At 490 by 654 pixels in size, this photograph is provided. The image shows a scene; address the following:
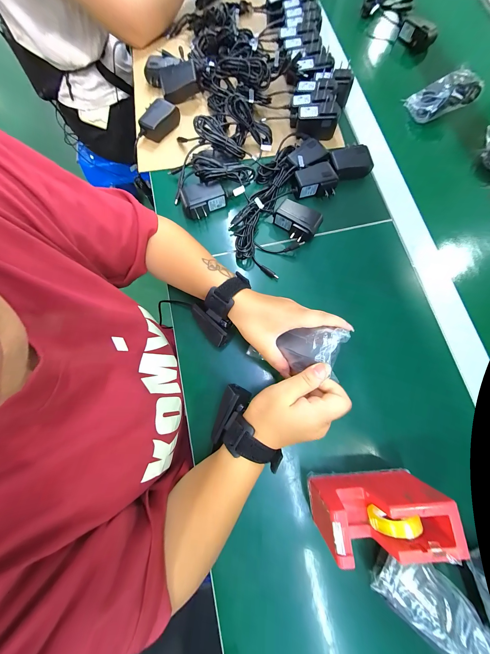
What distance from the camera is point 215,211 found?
391 mm

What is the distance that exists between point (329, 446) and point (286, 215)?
353 mm

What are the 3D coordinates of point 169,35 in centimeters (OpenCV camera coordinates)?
(-16.7, -64.6, 48.5)

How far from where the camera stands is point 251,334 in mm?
264

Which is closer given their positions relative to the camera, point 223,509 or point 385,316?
point 223,509

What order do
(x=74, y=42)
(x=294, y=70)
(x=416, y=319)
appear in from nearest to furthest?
(x=416, y=319) → (x=294, y=70) → (x=74, y=42)

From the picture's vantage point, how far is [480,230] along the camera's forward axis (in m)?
0.627

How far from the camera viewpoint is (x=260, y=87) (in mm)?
395

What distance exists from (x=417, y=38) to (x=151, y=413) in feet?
2.957

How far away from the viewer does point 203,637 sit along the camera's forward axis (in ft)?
1.455

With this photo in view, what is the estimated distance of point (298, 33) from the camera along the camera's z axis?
0.430 m

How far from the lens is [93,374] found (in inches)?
7.94

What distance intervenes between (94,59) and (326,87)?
57.8 cm

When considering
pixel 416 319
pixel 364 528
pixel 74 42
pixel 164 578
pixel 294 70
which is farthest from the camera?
pixel 74 42

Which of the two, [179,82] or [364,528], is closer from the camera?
[364,528]

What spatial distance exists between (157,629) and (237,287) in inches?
12.98

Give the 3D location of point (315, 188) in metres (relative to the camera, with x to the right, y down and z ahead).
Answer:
(0.121, -0.238, 0.375)

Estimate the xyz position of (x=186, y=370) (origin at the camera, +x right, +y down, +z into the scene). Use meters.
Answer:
(-0.084, 0.063, 0.314)

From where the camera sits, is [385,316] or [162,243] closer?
[162,243]

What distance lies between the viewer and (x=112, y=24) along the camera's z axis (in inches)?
17.27

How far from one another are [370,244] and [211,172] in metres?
0.295

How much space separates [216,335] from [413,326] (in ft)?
1.016

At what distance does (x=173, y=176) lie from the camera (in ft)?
1.327
